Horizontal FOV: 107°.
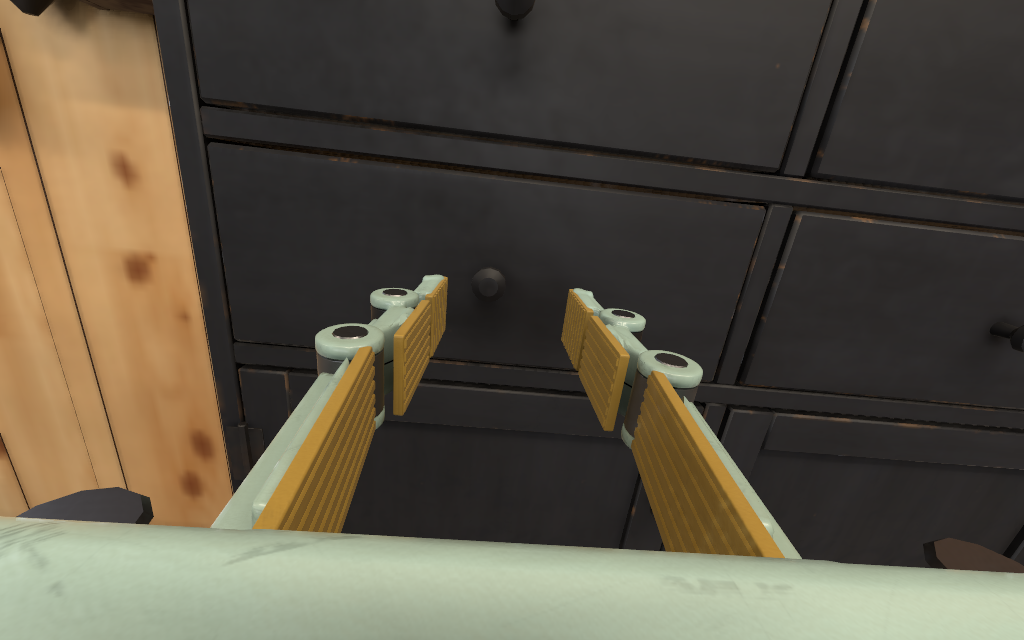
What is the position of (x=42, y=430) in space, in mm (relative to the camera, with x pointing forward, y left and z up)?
(915, 1133, -267)

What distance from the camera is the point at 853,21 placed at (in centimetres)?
25.8

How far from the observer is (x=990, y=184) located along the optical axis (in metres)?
0.292

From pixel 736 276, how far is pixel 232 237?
40.1cm

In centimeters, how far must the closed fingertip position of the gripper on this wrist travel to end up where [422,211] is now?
13.9

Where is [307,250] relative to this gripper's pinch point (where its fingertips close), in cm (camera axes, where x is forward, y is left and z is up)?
(9.6, 15.7, 5.6)

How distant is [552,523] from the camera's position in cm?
40.4

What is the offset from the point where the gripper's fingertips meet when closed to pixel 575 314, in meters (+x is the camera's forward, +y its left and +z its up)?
(-0.002, -0.036, 0.004)

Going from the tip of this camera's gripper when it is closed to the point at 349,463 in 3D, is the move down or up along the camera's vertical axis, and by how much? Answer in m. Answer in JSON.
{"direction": "down", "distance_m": 0.034}

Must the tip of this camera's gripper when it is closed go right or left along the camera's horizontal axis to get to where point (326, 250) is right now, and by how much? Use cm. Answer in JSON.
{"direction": "left", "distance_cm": 14.2}

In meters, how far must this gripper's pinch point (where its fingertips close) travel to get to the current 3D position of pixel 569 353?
0.038

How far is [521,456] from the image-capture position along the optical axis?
37.5 cm

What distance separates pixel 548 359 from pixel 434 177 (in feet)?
0.571

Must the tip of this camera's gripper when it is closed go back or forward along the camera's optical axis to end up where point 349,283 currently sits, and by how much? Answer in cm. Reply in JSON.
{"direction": "forward", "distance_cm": 10.6}

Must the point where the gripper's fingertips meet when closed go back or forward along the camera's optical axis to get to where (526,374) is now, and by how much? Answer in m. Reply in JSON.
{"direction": "forward", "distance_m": 0.139}

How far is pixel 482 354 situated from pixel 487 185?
0.454 ft

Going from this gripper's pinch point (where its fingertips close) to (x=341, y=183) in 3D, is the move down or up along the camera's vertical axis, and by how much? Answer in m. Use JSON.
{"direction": "up", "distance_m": 0.103}

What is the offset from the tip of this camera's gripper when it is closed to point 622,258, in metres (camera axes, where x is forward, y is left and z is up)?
(0.104, -0.091, 0.051)

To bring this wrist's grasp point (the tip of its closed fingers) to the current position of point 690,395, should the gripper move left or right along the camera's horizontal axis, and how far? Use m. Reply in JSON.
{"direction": "right", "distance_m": 0.061}

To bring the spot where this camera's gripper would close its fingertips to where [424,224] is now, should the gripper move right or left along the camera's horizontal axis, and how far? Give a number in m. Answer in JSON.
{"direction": "left", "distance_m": 0.065}
